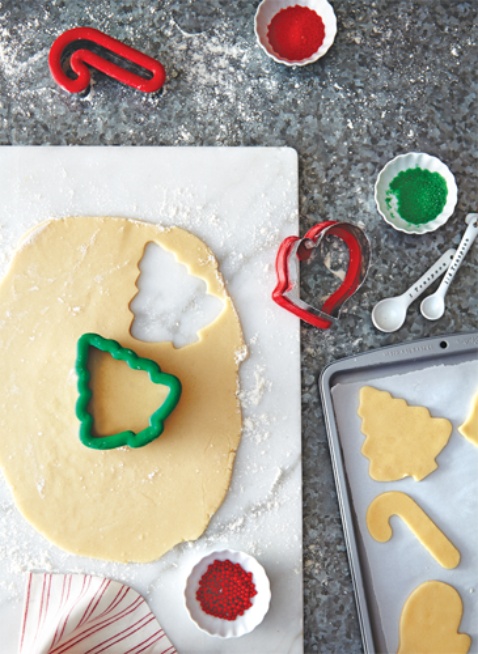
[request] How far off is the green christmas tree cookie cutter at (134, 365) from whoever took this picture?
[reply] around 480 millimeters
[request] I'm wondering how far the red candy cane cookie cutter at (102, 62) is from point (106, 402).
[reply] around 277 millimeters
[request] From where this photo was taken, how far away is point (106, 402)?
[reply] around 498 millimeters
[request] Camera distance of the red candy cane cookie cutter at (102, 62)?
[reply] around 514 millimeters
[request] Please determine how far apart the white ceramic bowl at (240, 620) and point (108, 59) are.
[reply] around 468 millimeters
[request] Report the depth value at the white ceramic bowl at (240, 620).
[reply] around 486 millimeters
